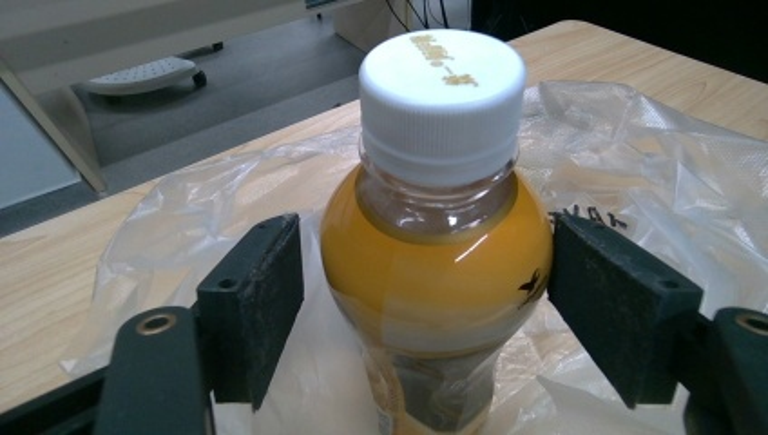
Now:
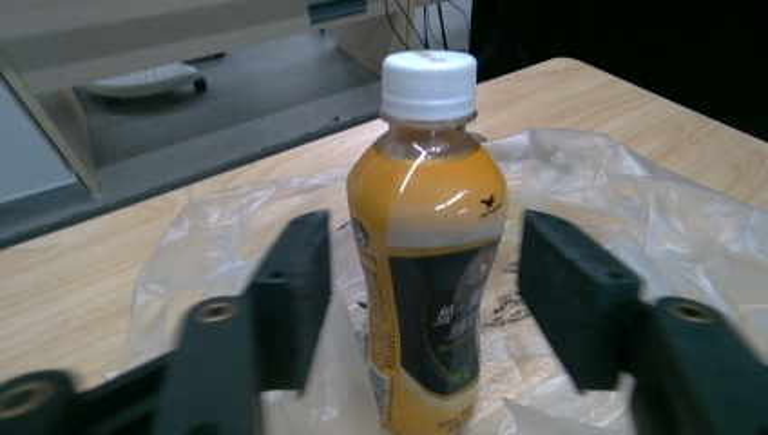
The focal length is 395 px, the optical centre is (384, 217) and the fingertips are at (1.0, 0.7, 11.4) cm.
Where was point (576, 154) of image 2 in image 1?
[593, 108]
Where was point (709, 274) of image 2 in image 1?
[749, 231]
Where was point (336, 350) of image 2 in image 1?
[328, 329]
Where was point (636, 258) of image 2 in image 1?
[662, 219]
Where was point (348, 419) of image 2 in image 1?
[347, 401]
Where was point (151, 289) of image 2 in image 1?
[118, 267]
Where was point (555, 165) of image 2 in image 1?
[569, 121]
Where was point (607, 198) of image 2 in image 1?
[628, 157]
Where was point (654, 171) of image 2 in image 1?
[683, 122]
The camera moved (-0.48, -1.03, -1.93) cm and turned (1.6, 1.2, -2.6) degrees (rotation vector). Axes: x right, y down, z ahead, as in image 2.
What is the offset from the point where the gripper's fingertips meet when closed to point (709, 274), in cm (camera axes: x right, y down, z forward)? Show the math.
Match in image 1: (749, 231)
Lens distortion: small
Without the rotation = (749, 231) rotated by (-1.6, -1.2, 2.6) degrees = (733, 258)
Disparity in x = 733 - 709 = 24 px
Pixels from centre = 733 - 384 = 349 px
Depth = (focal length · move right - pixels from centre · move ahead) / disparity = (395 · (-0.48) - 349 · (-1.93)) / 24 = (-189.6 - (-673.57)) / 24 = 483.97 / 24 = 20.2 cm
Right of the camera ≈ 16.8 cm
Down from the camera ≈ 2.9 cm
From the fingertips = (right, down, depth) - fingertips = (16.8, 2.9, 20.2) - (1.0, 0.7, 11.4) = (15.8, 2.2, 8.8) cm
Between the fingers? no
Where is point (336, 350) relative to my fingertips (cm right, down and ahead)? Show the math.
Match in image 1: (328, 329)
Lens distortion: small
Without the rotation = (328, 329) rotated by (-1.6, -1.2, 2.6) degrees = (314, 339)
Disparity in x = 314 - 336 = -22 px
Pixels from centre = 314 - 384 = -70 px
Depth = (focal length · move right - pixels from centre · move ahead) / disparity = (395 · (-0.48) - (-70) · (-1.93)) / (-22) = (-189.6 - 135.1) / (-22) = -324.7 / (-22) = 14.8 cm
Right of the camera = (x - centre x) · depth / focal length = (336 - 384) · 14.8 / 395 = -1.8 cm
Down from the camera = (y - centre y) · depth / focal length = (350 - 217) · 14.8 / 395 = 5.0 cm
From the fingertips = (right, down, depth) - fingertips = (-1.8, 5.0, 14.8) - (1.0, 0.7, 11.4) = (-2.8, 4.3, 3.4) cm
Between the fingers? no
